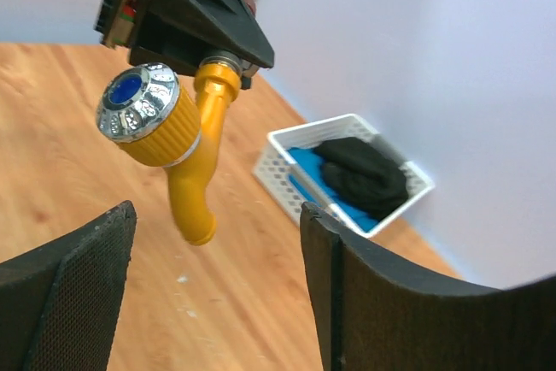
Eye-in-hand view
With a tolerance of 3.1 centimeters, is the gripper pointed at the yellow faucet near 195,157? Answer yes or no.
Yes.
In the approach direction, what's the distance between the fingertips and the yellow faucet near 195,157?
3.2 centimeters.
